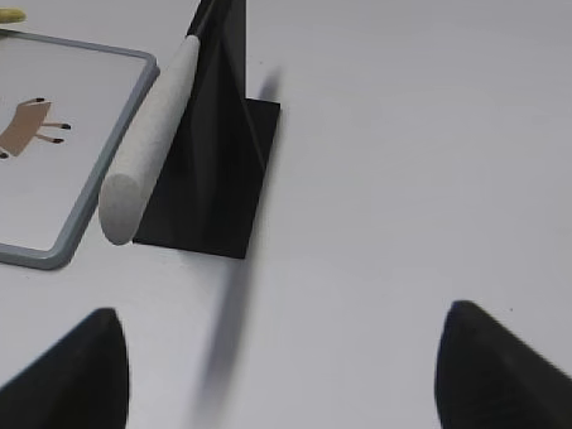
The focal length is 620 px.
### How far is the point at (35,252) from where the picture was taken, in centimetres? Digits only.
39.9

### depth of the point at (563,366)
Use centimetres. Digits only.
37.9

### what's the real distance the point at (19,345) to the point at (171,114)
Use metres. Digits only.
0.177

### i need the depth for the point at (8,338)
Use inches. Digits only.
14.6

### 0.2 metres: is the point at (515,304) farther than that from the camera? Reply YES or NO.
YES

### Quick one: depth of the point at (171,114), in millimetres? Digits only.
297

